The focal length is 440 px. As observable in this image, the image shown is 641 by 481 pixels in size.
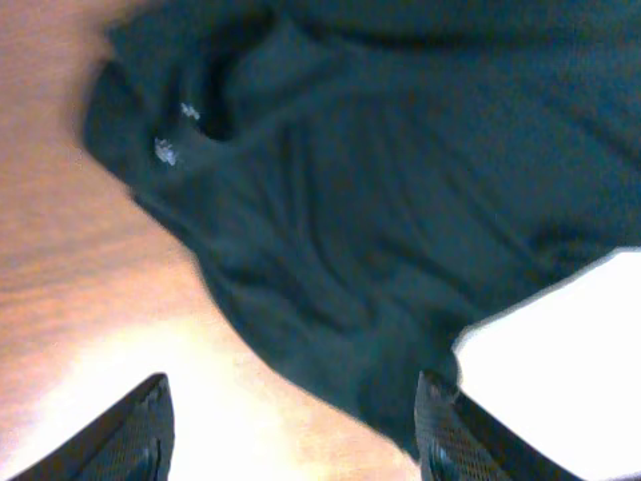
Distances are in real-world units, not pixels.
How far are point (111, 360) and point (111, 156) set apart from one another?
0.184 m

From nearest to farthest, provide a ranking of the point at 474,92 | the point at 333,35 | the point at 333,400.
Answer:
the point at 333,35, the point at 474,92, the point at 333,400

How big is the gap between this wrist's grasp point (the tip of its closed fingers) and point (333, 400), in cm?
32.5

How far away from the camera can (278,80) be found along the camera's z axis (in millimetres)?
339

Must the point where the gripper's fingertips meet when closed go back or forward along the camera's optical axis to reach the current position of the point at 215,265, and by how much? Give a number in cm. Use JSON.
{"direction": "forward", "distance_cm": 26.4}

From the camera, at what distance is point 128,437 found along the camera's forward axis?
0.069 meters

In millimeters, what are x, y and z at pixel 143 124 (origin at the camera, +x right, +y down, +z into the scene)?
(-142, -93, 339)

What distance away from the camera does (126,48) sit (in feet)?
1.120

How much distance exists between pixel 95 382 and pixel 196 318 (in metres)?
0.115

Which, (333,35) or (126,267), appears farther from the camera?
(126,267)

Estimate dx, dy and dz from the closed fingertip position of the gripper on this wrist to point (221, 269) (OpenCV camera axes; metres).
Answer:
(-0.078, -0.010, 0.265)

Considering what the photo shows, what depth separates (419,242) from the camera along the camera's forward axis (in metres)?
0.380

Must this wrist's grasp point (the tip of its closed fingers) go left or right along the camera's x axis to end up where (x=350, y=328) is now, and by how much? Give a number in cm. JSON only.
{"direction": "right", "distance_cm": 3.2}

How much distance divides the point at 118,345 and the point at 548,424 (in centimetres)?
41.0

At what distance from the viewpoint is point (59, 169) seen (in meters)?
0.359

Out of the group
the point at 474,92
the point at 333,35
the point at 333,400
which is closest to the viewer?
the point at 333,35

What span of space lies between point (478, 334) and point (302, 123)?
0.247 m

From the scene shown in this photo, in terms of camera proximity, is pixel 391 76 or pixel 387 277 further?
pixel 387 277

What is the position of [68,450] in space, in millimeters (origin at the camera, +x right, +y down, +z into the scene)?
(-36, 31, 60)

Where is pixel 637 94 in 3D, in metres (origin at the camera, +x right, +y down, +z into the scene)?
(0.267, -0.124, 0.378)

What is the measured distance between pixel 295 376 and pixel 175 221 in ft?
0.564

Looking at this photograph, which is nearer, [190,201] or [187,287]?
[190,201]

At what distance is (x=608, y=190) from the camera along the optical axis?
0.386 metres

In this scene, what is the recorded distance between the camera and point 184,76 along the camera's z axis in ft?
1.108

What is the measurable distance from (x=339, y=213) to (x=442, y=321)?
132 millimetres

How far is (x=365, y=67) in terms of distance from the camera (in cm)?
34.6

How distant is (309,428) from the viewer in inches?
16.04
